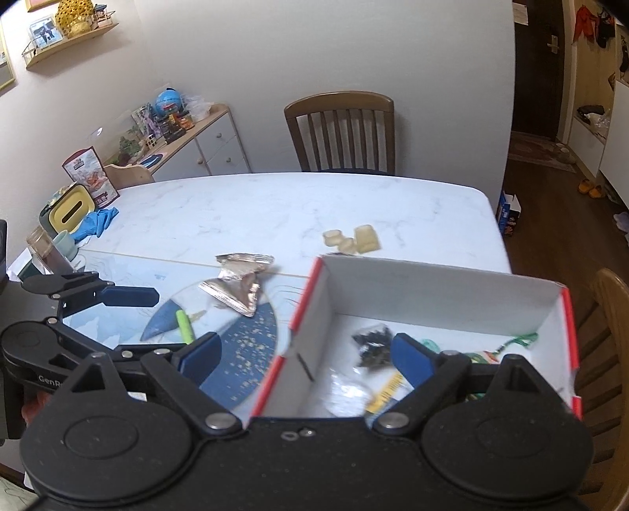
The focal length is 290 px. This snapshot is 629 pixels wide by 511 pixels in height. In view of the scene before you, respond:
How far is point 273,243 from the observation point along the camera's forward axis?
511mm

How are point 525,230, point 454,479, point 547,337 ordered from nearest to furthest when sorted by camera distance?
point 454,479, point 547,337, point 525,230

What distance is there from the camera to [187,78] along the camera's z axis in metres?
1.121

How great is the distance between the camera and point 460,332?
0.324 metres

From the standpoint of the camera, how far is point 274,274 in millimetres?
459

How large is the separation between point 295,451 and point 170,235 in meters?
0.647

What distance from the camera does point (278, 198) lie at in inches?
23.82

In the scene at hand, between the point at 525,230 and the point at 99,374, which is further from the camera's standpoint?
the point at 525,230

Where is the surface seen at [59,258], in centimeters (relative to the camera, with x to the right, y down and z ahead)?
(-64.2, -2.4, 54.9)

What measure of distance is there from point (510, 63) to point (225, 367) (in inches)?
51.90

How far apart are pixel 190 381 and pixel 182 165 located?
3.700ft

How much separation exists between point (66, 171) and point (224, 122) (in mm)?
760

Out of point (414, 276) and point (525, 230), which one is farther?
point (525, 230)

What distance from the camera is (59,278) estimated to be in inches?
7.51

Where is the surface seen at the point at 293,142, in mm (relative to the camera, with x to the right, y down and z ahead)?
(-69, -545, 1183)

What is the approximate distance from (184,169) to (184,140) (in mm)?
122

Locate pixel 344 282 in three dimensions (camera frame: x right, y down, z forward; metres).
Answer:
(0.040, 0.016, 0.330)

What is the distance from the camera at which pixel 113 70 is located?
0.862 m

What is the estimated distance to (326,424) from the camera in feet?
0.185

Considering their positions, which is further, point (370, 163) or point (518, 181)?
point (518, 181)

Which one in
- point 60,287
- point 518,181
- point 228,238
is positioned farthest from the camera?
point 518,181

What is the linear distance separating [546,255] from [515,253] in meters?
0.215

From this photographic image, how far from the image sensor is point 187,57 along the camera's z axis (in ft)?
3.380
